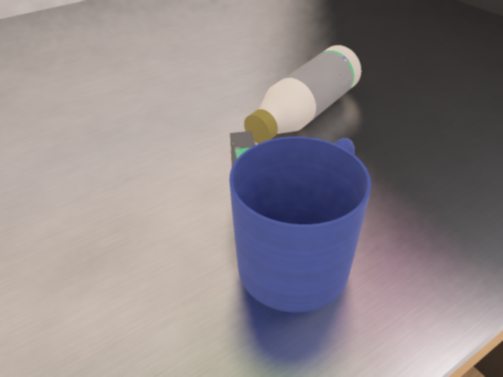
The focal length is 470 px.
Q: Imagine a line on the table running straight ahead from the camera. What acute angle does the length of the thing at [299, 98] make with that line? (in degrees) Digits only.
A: 39
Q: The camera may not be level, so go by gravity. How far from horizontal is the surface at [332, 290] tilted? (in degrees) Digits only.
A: 88
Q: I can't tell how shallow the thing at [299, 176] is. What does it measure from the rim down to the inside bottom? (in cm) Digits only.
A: 8
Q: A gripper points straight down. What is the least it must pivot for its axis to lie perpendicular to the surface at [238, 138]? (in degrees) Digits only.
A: 0
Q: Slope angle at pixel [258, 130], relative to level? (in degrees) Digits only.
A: 90
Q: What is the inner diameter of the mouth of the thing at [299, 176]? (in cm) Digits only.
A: 8
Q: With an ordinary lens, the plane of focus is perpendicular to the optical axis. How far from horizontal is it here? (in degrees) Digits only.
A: 49
